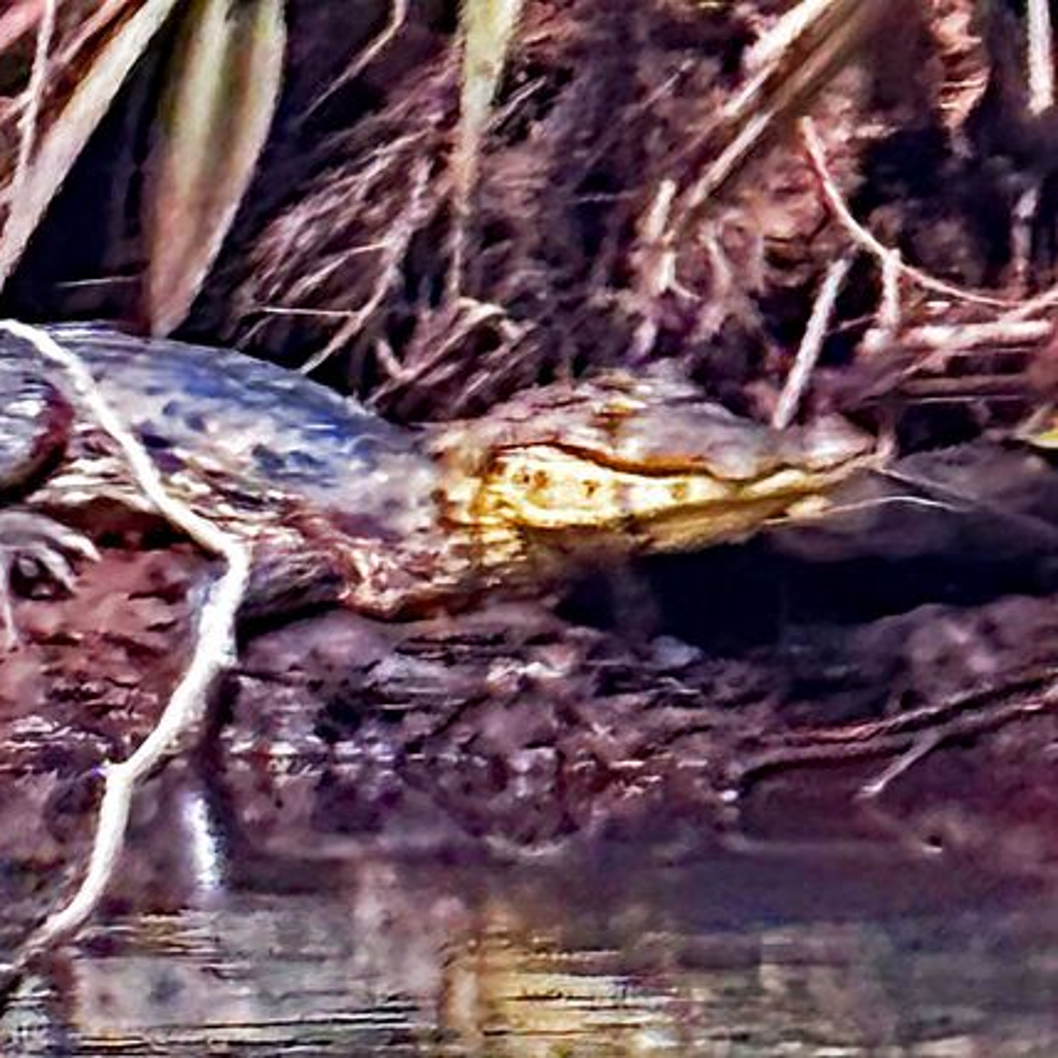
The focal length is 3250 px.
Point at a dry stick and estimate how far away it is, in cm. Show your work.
Position in the image: (871, 238)
Edges: (802, 144), (1014, 307)
Apparent size = sqrt((1014 - 802)**2 + (307 - 144)**2) = 267 px
Physical size ~ 12.9 cm
Depth = focal length * physical size / apparent size = 3250 * 12.9 / 267 = 157.0 cm
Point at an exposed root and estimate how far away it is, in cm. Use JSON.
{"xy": [179, 703], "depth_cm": 152.1}
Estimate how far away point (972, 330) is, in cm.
153.9
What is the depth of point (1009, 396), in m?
1.536
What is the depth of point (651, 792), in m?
1.506
